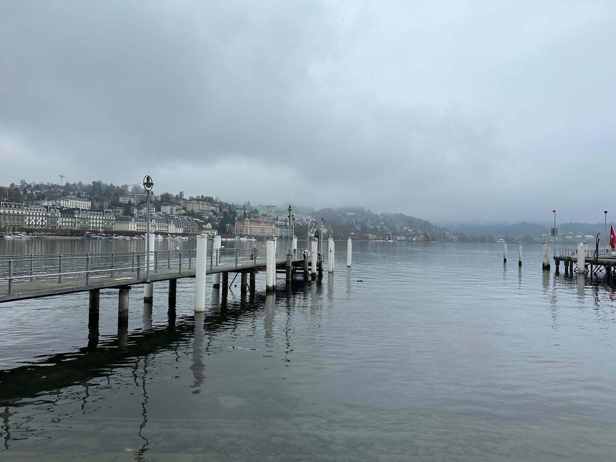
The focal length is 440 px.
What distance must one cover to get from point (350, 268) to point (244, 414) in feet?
163

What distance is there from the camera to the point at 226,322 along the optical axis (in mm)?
21516

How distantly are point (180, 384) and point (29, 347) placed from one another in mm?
7486

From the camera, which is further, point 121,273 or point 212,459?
point 121,273

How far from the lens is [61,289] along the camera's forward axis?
51.6 ft

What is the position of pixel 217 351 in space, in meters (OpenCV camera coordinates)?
(-3.20, 4.29, 15.73)

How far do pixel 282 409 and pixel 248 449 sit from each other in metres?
2.05

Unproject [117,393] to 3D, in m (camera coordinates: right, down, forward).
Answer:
(-4.91, 4.20, 11.45)

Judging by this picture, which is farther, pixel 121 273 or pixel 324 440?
pixel 121 273

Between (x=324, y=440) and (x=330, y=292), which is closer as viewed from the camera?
(x=324, y=440)

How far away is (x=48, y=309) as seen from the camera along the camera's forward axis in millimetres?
23641

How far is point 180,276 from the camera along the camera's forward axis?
74.7ft

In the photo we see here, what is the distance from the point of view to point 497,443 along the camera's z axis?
8.95 metres

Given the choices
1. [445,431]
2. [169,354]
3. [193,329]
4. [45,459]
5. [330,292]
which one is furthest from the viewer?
[330,292]

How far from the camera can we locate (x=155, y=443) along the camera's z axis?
8.62 m

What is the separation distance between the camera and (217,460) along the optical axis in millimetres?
8055

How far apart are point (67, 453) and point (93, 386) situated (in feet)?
13.2

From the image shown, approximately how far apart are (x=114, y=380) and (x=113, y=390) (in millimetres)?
955

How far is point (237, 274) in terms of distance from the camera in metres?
37.4

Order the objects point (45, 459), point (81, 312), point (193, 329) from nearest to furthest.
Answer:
1. point (45, 459)
2. point (193, 329)
3. point (81, 312)

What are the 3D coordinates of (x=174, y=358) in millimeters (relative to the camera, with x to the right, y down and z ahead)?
(-4500, 4298, 14906)

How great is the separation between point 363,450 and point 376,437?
0.62 metres

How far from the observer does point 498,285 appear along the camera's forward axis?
4156cm
